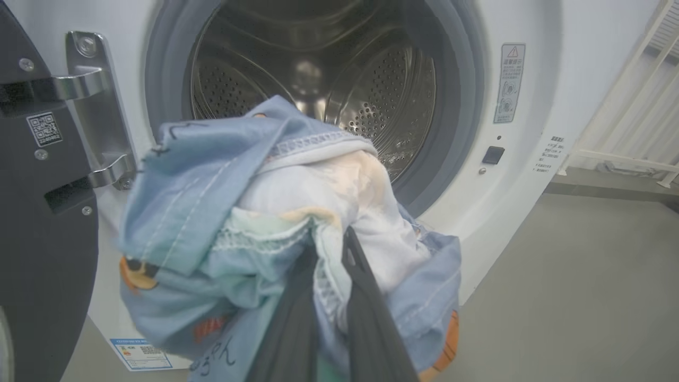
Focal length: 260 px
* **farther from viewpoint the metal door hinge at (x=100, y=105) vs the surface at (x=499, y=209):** the surface at (x=499, y=209)
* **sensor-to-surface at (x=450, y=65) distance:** 25 cm
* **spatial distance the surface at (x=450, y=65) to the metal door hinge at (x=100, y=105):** 30 cm
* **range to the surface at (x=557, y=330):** 63 cm
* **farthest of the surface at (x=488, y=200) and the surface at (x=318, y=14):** the surface at (x=318, y=14)
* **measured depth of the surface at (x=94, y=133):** 20 cm
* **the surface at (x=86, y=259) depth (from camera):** 22 cm
